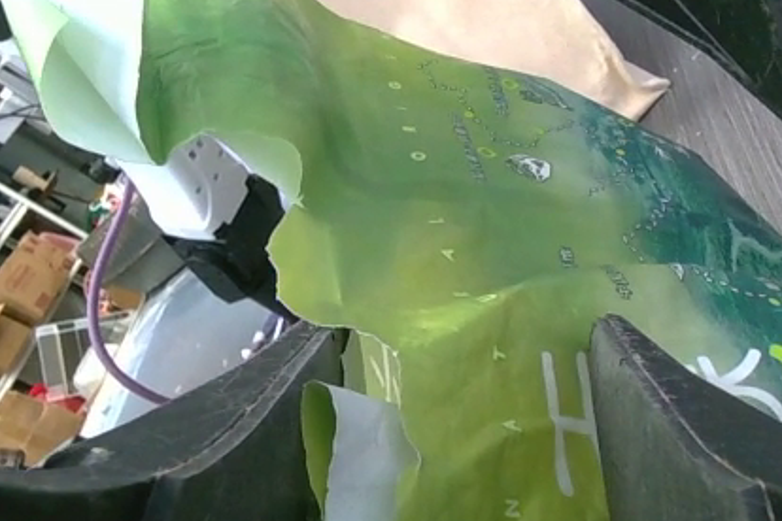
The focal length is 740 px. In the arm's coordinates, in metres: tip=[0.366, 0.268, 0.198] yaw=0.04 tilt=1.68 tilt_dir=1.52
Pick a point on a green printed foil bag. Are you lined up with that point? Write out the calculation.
Green printed foil bag: at (476, 214)
Where the gripper would land if lowered straight down: (468, 317)
Error right in the picture ≈ 0.003 m
Error up in the picture ≈ 0.028 m
Picture right, in the arm's axes = (cos(yaw), sin(yaw)) = (cos(0.04), sin(0.04)) = (0.999, 0.040)
Picture up, in the arm's axes = (-sin(yaw), cos(yaw)) = (-0.040, 0.999)
Move = error right * picture right + error up * picture up = 0.003 * (0.999, 0.040) + 0.028 * (-0.040, 0.999) = (0.002, 0.028) m
Target = tip + move = (0.366, 0.268) + (0.002, 0.028) = (0.368, 0.296) m
Distance to move = sqrt(0.002^2 + 0.028^2) = 0.028 m
Lined up (within 0.02 m)? 0.028 >= 0.02, so no
